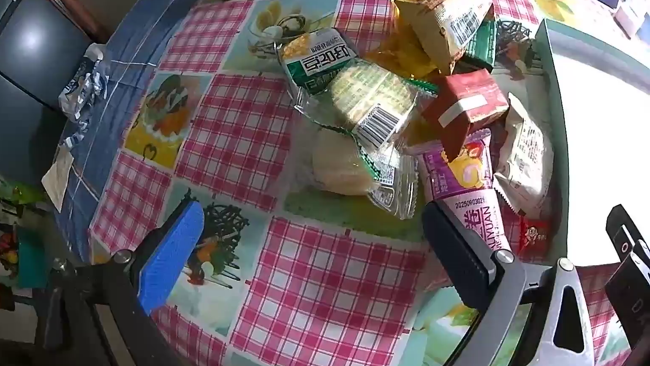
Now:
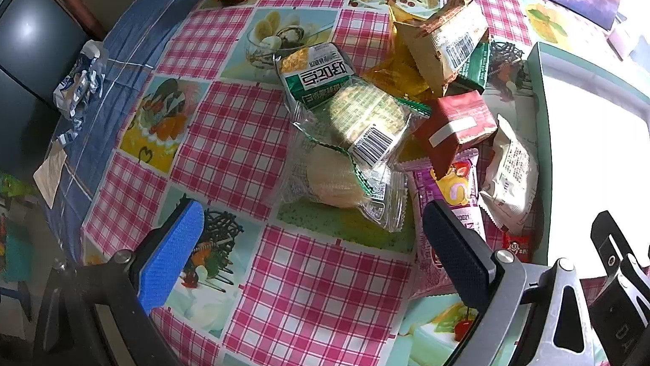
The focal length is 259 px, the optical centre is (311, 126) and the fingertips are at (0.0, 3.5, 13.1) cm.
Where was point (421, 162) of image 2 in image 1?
[431, 145]
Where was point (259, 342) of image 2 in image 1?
[266, 340]
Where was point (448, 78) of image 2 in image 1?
[454, 55]
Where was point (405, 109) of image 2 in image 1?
[411, 88]
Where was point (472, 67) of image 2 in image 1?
[479, 45]
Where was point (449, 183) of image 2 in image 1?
[461, 165]
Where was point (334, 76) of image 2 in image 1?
[337, 60]
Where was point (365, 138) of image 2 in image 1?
[369, 118]
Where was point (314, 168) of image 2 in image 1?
[319, 154]
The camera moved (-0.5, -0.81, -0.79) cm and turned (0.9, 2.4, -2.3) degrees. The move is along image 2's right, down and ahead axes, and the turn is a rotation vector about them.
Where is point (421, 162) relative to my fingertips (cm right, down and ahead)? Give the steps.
In image 1: (431, 145)
Lens distortion: too large to triangulate
Estimated depth ≈ 17.5 cm
Right of the camera ≈ 8.0 cm
Down from the camera ≈ 2.6 cm
From the fingertips = (right, down, depth) − fingertips = (8.0, 2.6, 17.5) − (0.0, 3.5, 13.1) = (8.0, -0.9, 4.4) cm
Between the fingers? no
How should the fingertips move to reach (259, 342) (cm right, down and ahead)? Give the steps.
In image 1: (266, 340)
Lens distortion: too large to triangulate
Estimated depth ≈ 15.3 cm
Right of the camera ≈ -4.3 cm
Down from the camera ≈ 17.6 cm
From the fingertips = (right, down, depth) − fingertips = (-4.3, 17.6, 15.3) − (0.0, 3.5, 13.1) = (-4.3, 14.1, 2.2) cm
Between the fingers? no
